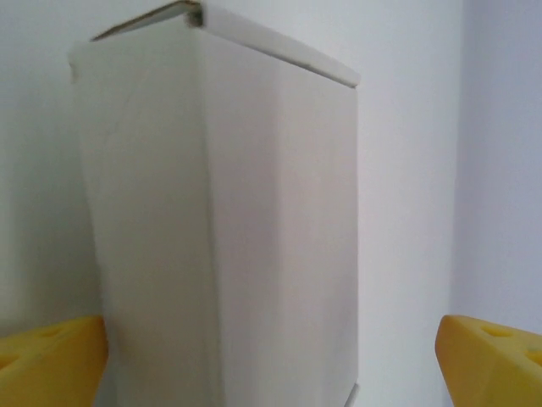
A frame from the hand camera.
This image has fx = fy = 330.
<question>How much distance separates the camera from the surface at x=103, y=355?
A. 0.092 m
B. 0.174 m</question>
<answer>A.</answer>
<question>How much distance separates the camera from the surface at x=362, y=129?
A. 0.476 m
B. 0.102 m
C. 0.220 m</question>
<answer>C.</answer>
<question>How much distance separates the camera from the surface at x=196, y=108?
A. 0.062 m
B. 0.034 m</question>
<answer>A.</answer>
